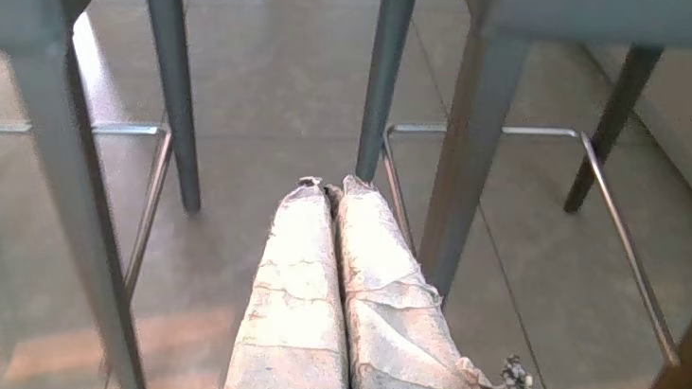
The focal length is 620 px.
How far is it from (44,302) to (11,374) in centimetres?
12.6

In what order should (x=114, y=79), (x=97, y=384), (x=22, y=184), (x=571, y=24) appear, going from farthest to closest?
1. (x=114, y=79)
2. (x=22, y=184)
3. (x=97, y=384)
4. (x=571, y=24)

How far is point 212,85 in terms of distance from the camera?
1.351m

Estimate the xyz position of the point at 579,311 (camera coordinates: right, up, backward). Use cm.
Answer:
(35.2, -18.0, -96.8)

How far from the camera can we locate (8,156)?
110.0 centimetres

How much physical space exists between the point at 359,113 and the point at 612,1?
0.871 meters

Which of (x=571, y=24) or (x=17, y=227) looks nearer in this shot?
(x=571, y=24)

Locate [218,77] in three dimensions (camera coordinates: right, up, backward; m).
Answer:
(-0.289, 0.263, -1.379)

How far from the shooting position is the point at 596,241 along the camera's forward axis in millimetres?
1091

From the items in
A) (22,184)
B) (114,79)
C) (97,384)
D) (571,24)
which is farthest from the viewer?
(114,79)

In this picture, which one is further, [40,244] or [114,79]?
[114,79]

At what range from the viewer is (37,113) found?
0.435 metres

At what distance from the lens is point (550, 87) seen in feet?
4.753

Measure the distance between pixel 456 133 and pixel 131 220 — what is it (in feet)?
2.205

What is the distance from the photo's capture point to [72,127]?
0.445 m

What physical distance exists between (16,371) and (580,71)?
4.388 ft

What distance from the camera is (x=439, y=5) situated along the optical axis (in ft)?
5.735

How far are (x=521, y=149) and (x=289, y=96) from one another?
49.0cm

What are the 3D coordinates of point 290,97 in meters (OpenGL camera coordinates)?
(-0.123, 0.207, -1.339)

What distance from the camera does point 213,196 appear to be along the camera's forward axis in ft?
3.545

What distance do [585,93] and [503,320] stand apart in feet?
2.332

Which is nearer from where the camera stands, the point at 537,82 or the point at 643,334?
the point at 643,334

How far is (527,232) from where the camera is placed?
109.1 centimetres
